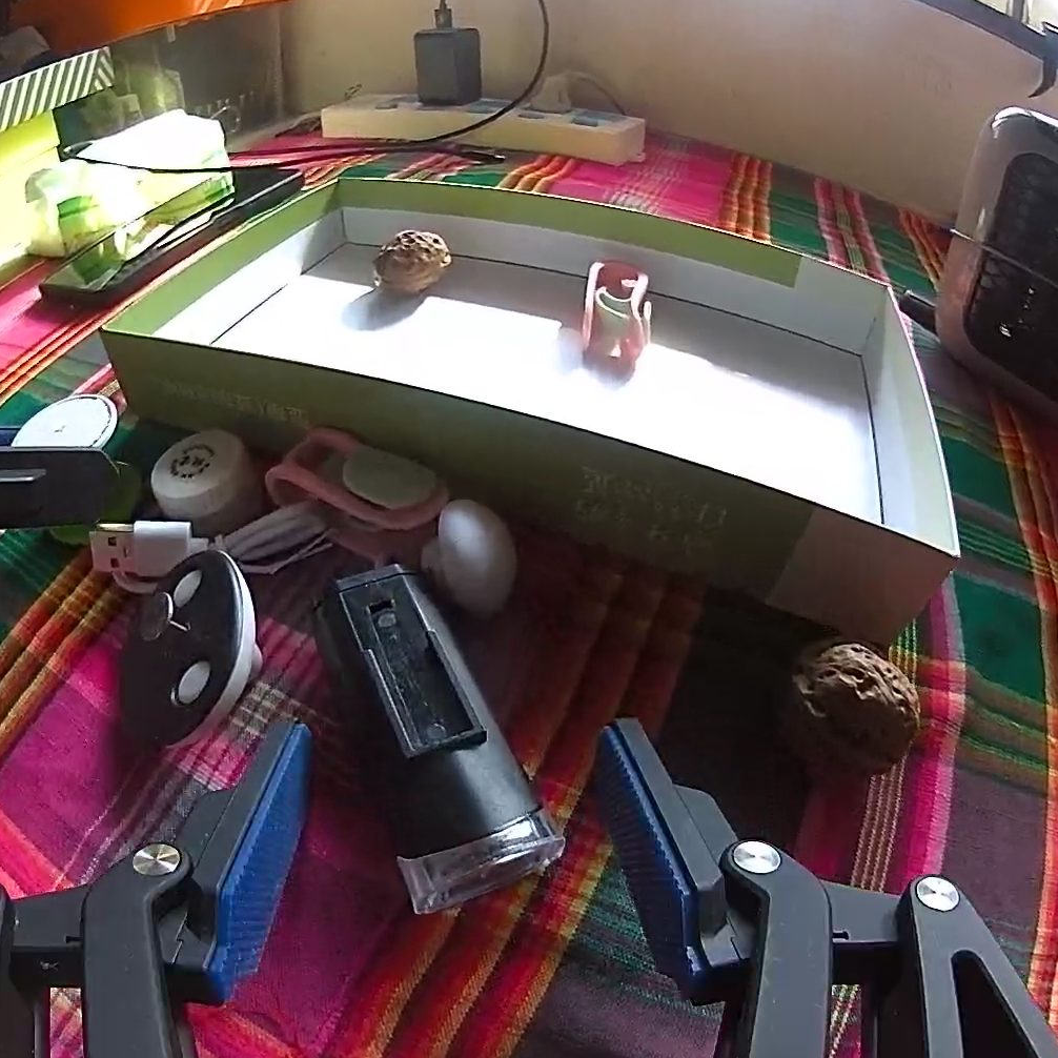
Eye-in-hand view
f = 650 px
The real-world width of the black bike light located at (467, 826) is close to 0.9in.
